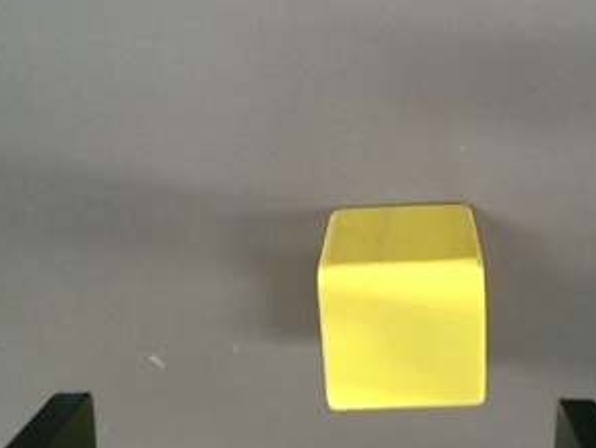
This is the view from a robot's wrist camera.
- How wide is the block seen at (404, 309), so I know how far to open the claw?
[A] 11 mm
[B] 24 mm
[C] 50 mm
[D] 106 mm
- [C] 50 mm
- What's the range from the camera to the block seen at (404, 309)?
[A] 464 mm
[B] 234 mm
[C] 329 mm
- [B] 234 mm
